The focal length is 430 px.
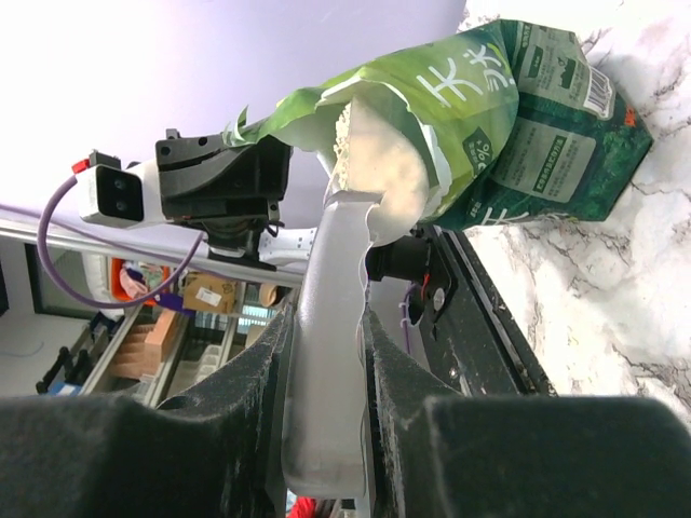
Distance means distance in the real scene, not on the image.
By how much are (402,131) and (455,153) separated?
3.4 cm

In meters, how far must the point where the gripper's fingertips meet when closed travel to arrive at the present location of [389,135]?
0.091

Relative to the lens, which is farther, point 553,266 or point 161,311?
point 161,311

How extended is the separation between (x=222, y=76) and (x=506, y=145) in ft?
1.973

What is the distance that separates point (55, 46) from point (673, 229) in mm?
874

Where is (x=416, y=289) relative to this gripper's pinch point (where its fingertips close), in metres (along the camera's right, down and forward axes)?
(0.110, 0.024, 0.501)

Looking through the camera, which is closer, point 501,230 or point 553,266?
point 553,266

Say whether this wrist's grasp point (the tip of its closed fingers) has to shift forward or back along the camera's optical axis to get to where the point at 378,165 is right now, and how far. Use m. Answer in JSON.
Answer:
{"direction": "forward", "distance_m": 0.035}

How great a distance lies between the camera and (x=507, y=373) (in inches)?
14.70

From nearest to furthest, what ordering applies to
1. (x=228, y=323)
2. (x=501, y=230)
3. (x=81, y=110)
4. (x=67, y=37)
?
(x=501, y=230) → (x=67, y=37) → (x=81, y=110) → (x=228, y=323)

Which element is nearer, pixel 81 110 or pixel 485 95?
pixel 485 95

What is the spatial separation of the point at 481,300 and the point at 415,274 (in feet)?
0.492

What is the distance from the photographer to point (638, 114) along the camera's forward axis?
0.895ft

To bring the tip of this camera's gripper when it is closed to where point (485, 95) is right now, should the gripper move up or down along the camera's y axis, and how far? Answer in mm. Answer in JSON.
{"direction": "up", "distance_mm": 115}

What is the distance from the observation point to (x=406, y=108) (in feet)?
0.700

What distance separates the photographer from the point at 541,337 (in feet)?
1.109

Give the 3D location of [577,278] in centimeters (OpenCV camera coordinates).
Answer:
(16.8, 1.3, 30.9)

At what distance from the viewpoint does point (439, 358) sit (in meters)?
0.516

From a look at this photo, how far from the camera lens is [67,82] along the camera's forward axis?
0.721 m

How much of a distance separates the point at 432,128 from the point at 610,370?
7.47 inches

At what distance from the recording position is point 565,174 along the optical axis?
0.910ft

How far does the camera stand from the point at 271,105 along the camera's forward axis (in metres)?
0.756

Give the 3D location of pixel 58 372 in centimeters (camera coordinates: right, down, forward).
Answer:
(-164.7, 63.5, 238.3)

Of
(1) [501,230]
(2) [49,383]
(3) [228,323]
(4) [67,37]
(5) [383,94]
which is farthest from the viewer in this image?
(3) [228,323]

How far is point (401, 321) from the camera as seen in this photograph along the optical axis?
2.258 feet

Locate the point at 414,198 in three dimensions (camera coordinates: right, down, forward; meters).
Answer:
(0.028, -0.027, 0.184)

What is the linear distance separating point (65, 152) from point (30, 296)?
2944 mm
